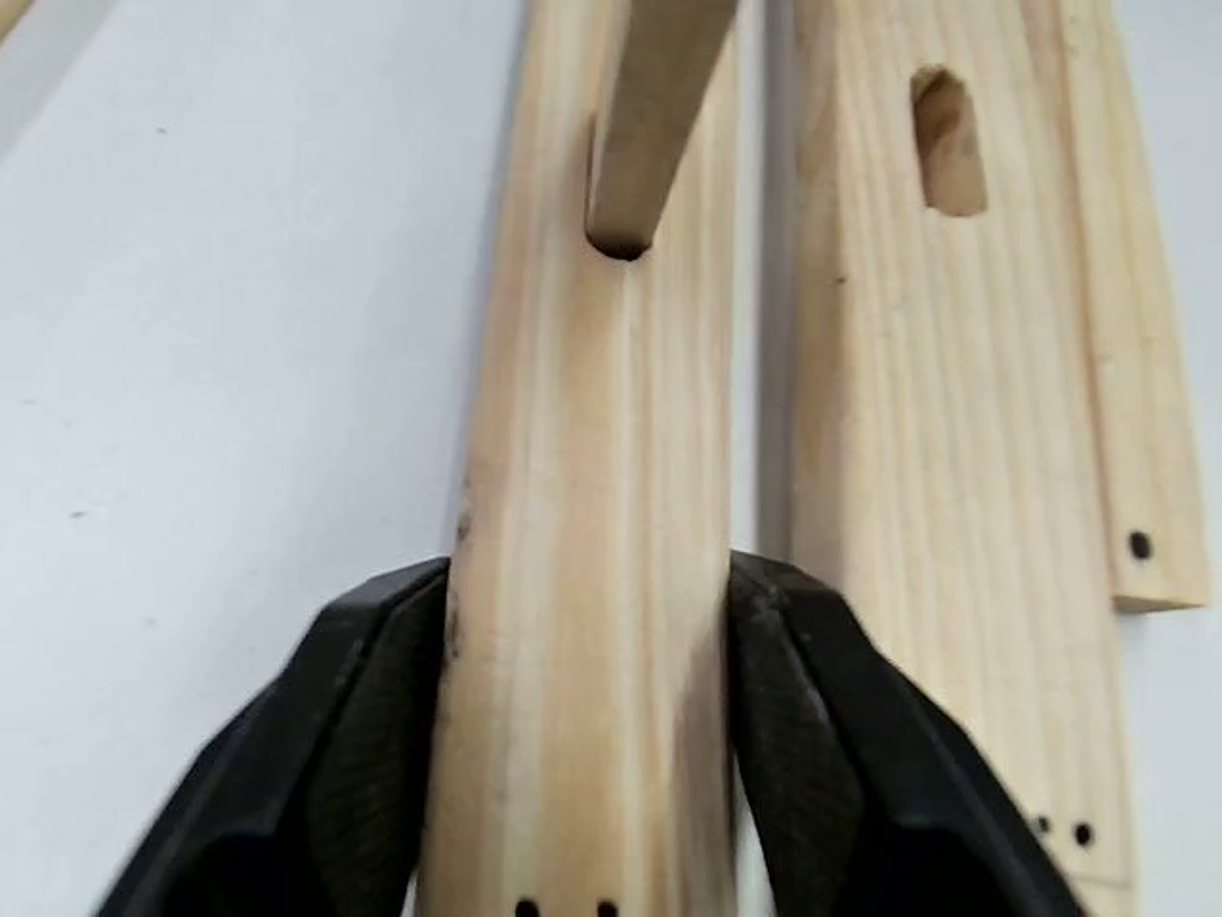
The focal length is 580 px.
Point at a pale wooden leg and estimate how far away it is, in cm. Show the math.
Position in the image: (602, 423)
Opposite edges: (466, 458), (728, 459)
Size in the image = √((728 − 466)² + (459 − 458)²) = 262 px
Actual size ≈ 4.1 cm
Depth = focal length × actual size / size in the image = 580 × 4.1 / 262 = 9.1 cm
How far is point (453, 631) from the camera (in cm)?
8.1
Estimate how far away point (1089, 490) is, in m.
0.105
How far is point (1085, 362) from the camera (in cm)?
11.3
